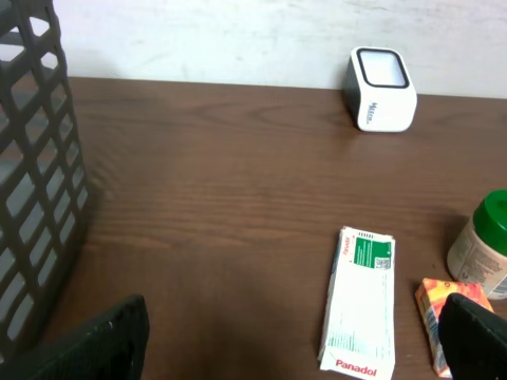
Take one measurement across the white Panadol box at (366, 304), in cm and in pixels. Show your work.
True span ≈ 5.3 cm
Endpoints: (328, 299), (392, 308)
Span in the image = sqrt((392 - 328)^2 + (308 - 299)^2) = 65 px
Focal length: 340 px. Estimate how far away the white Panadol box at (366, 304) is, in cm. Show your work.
Distance = focal length * true span / span in the image = 340 * 5.3 / 65 = 27.7 cm
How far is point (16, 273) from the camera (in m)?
0.197
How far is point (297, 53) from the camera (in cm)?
57.8
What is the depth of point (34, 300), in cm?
22.5
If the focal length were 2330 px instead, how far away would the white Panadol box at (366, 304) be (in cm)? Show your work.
Distance = focal length * true span / span in the image = 2330 * 5.3 / 65 = 190.0 cm
